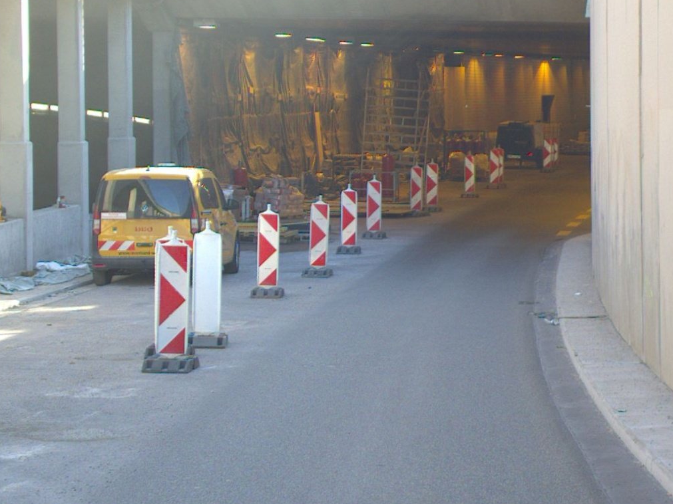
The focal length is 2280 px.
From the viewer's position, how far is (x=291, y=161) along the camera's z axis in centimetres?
5862

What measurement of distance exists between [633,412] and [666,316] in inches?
170

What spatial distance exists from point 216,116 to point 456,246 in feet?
27.6

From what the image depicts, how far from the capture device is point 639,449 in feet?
49.5

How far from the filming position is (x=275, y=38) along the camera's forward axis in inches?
2257

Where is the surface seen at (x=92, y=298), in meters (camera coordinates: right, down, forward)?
(-3.27, 0.62, 30.68)

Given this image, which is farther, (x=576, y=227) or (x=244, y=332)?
(x=576, y=227)

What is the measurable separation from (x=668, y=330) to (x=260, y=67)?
3525cm

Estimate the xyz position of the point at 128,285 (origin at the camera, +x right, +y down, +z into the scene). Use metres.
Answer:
(-3.04, 0.49, 33.47)

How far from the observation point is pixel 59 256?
3648 centimetres

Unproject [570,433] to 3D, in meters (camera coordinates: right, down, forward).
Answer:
(1.67, 1.29, 16.24)

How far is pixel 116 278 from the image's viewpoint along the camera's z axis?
3544 cm

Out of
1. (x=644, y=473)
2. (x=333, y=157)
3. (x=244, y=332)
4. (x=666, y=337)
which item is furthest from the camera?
(x=333, y=157)

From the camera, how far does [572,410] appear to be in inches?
707

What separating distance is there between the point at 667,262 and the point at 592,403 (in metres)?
2.75

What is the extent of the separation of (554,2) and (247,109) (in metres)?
10.2

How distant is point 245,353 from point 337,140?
42610 mm

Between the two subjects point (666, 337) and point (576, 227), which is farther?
point (576, 227)

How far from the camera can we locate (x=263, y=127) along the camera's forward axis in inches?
2180

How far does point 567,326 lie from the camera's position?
27.2 meters

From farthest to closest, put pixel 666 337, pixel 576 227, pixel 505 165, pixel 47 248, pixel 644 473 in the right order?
pixel 505 165 > pixel 576 227 > pixel 47 248 > pixel 666 337 > pixel 644 473

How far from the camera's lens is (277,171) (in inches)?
2187

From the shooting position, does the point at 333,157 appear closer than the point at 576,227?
No
